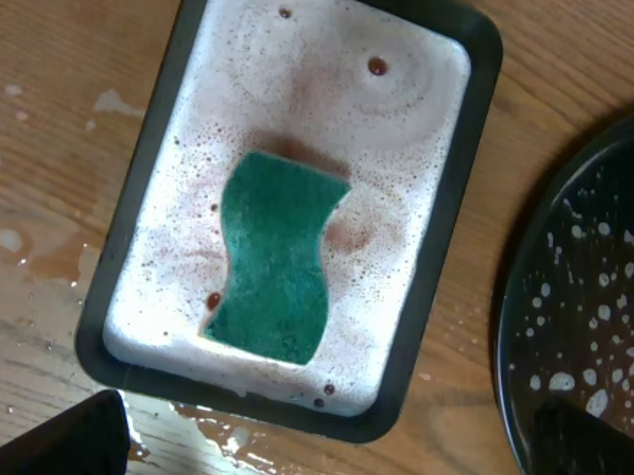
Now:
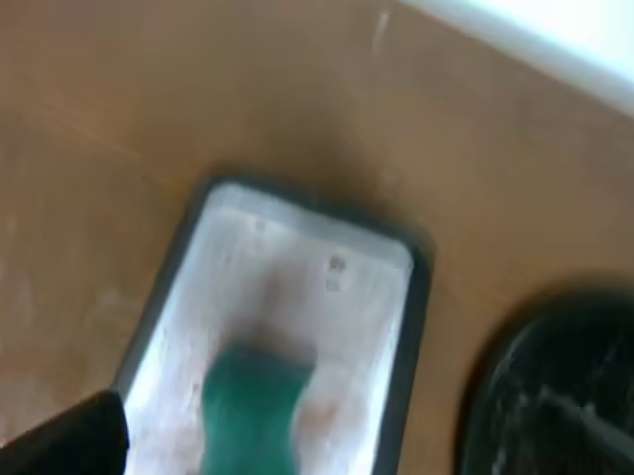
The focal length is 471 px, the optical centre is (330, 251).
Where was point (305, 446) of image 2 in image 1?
[334, 272]
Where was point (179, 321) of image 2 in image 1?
[192, 132]
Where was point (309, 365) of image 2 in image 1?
[342, 183]
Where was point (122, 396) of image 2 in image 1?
[134, 211]
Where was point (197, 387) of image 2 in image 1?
[215, 207]
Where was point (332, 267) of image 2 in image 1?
[372, 69]
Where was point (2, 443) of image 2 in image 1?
[22, 258]
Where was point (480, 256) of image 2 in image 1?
[556, 60]
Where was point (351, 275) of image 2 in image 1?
[395, 76]
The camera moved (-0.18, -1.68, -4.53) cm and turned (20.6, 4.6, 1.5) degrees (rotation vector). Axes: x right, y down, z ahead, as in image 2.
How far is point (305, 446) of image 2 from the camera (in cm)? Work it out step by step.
Same point in image 1: (334, 272)
Lens distortion: small
Corrected for the turn = (334, 272) rotated by (-20.6, -4.6, -1.5) degrees = (297, 453)
Shift in x = 297 - 305 = -8 px, too small to triangulate
Depth by eye: about 32.1 cm
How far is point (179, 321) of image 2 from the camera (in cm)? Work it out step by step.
Same point in image 1: (192, 132)
Lens distortion: small
Corrected for the turn = (192, 132) rotated by (-20.6, -4.6, -1.5) degrees = (152, 307)
Shift in x = 152 - 179 = -27 px
Pixels from centre = 152 - 330 = -178 px
Depth = (focal length * move right - pixels from centre * move ahead) / shift = (471 * (-0.18) - (-178) * (-4.53)) / (-27) = (-84.78 - 806.34) / (-27) = -891.12 / (-27) = 33.0 cm
